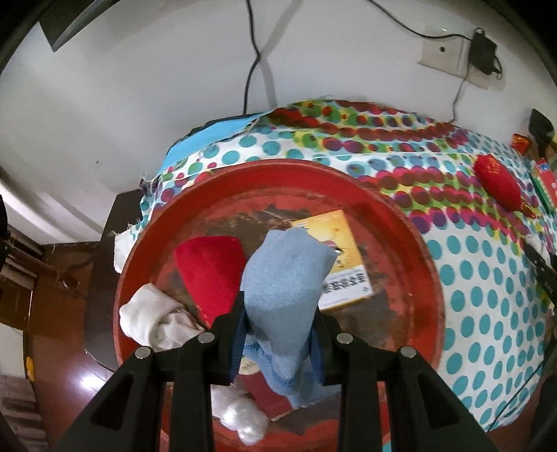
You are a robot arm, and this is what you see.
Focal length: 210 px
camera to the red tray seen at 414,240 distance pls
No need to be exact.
Roughly 0.16 metres
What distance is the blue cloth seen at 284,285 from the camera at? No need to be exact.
Roughly 0.10 metres
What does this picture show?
A gripper is over a round reddish-brown container holding cloth-like items and a yellow box, on a table with a colourful dotted covering.
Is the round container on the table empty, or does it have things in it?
It has things in it
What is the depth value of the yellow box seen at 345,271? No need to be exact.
Roughly 0.17 metres
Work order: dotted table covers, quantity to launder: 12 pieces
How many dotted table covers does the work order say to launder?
12 pieces
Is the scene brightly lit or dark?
Bright
